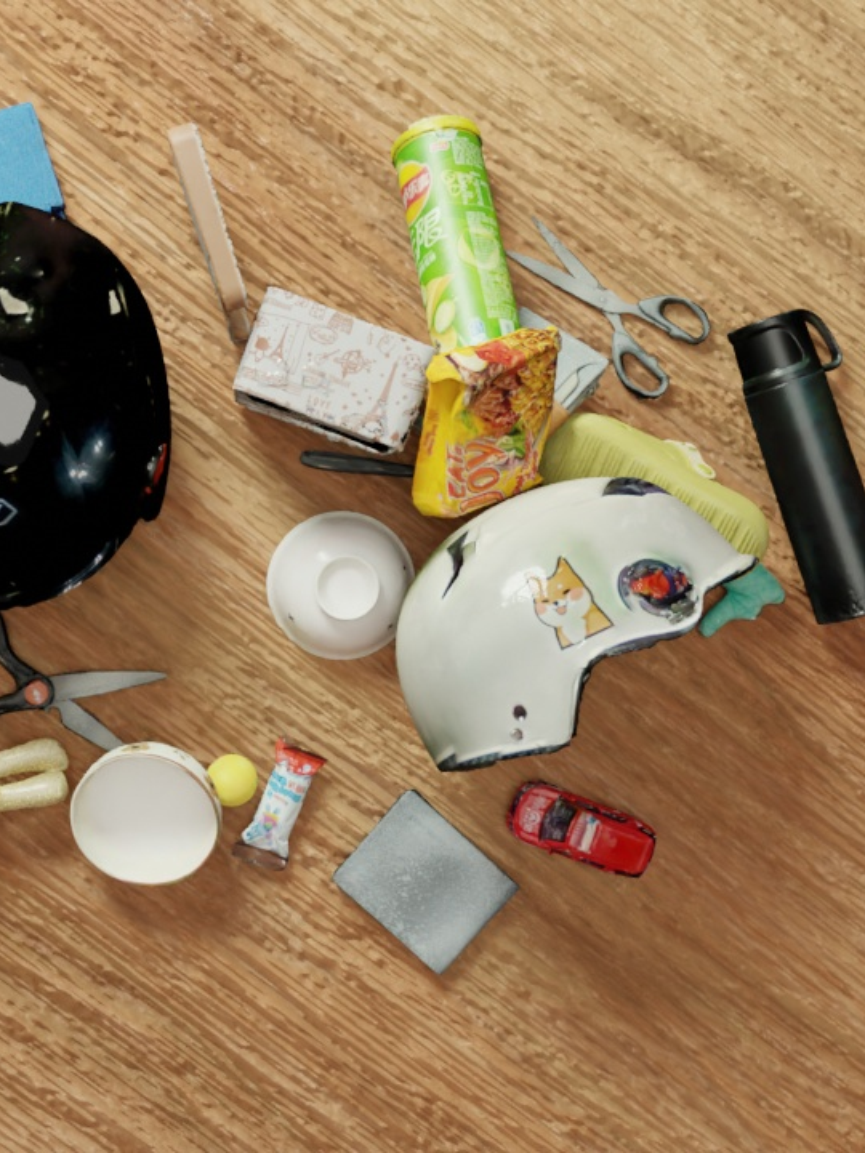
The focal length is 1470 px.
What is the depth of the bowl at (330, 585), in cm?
113.5
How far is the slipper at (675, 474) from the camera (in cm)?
114.8
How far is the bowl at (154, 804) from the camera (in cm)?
112.1
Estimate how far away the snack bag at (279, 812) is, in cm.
115.3
